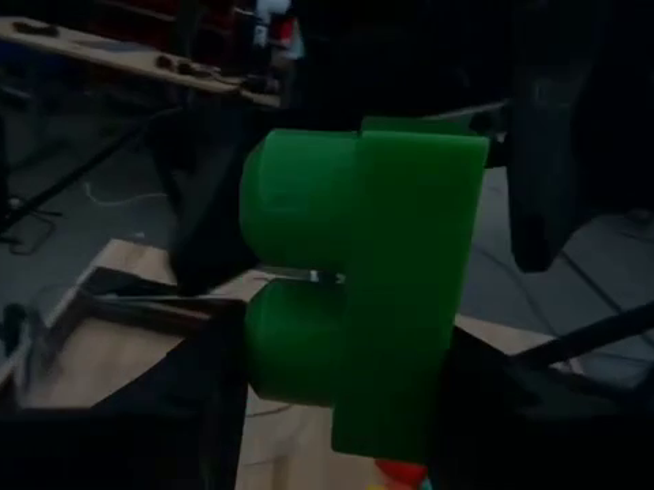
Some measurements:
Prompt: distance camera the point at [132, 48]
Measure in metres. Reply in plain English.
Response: Its depth is about 2.68 metres.

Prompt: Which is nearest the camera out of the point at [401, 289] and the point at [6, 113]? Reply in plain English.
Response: That would be the point at [401, 289].

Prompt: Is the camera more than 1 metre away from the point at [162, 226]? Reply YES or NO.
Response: YES.

